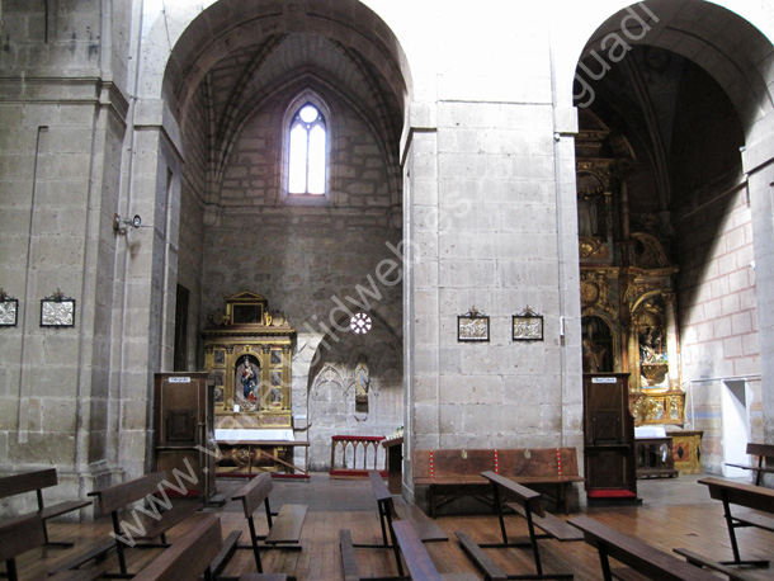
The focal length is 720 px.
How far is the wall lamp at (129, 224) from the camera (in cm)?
904.7
